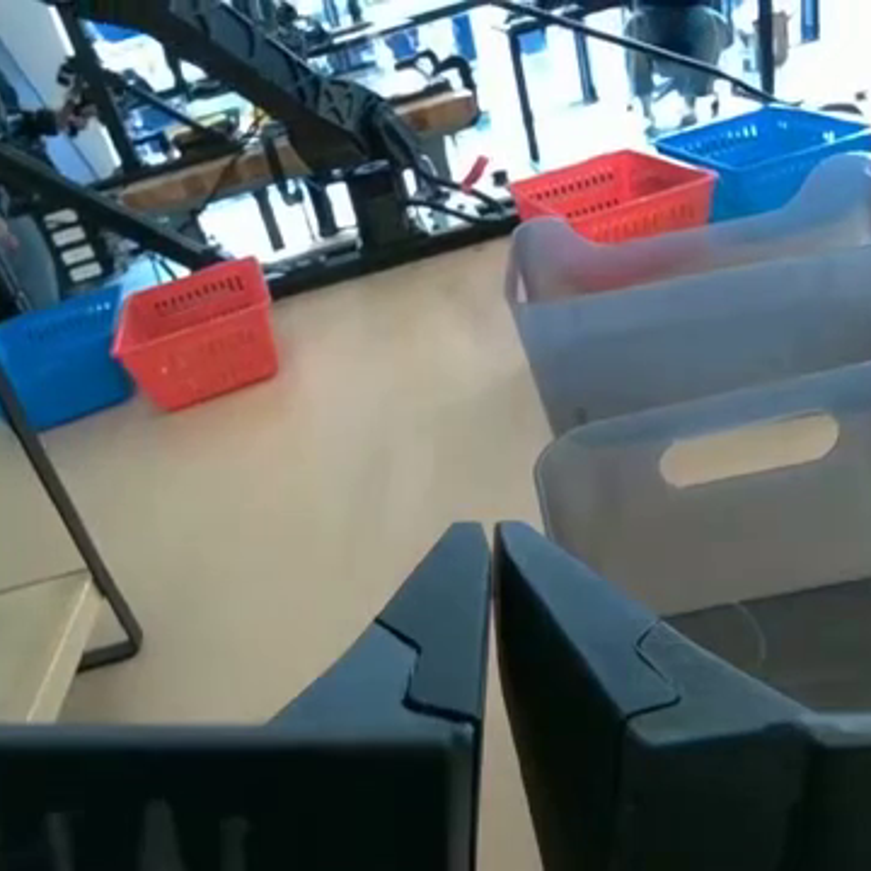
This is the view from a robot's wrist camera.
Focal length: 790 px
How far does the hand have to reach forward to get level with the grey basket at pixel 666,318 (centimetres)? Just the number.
25.9
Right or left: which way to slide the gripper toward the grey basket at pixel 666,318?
right
